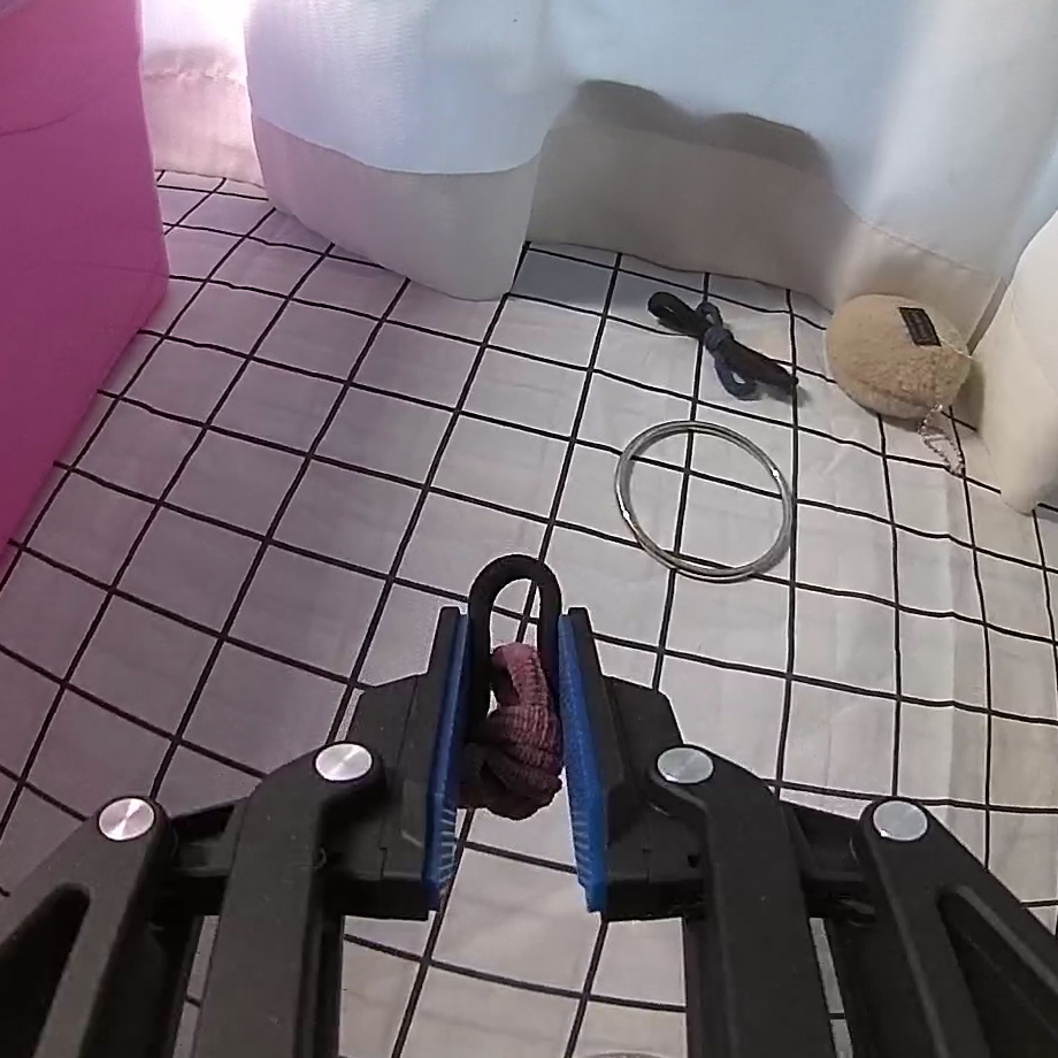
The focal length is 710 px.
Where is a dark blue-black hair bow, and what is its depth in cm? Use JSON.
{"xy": [726, 349], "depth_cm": 30.9}
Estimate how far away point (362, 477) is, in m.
0.26
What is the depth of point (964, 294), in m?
0.29
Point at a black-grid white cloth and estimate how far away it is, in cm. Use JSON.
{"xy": [308, 508], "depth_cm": 25.0}
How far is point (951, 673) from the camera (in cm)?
23.0
